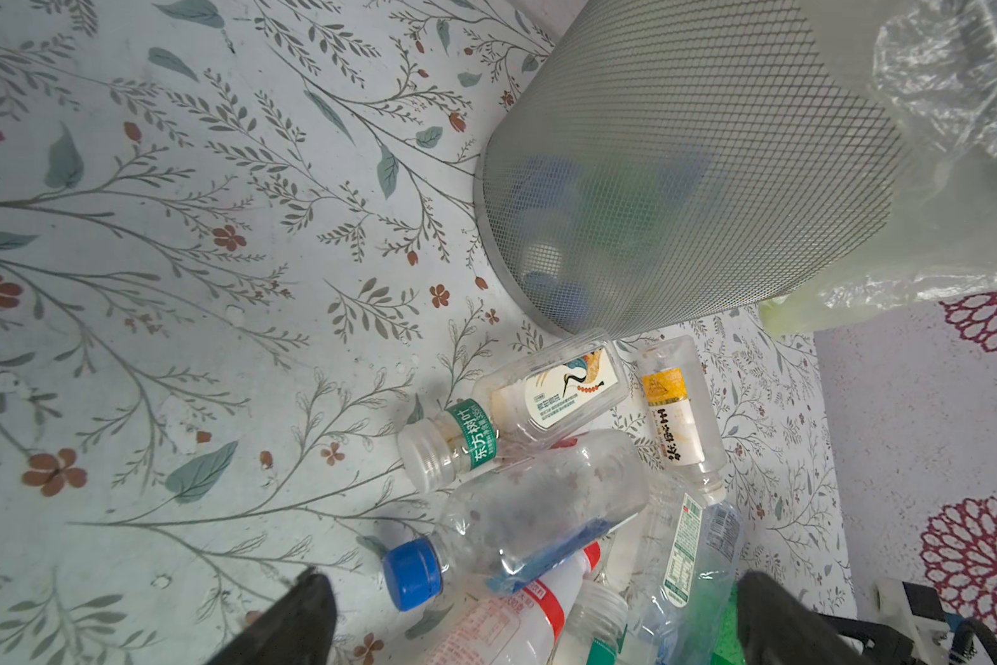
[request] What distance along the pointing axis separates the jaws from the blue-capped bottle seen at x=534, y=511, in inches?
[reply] It's 4.9 in.
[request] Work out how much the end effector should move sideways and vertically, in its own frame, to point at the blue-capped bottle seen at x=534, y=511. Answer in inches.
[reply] It's 0.1 in to the left and 4.0 in down.
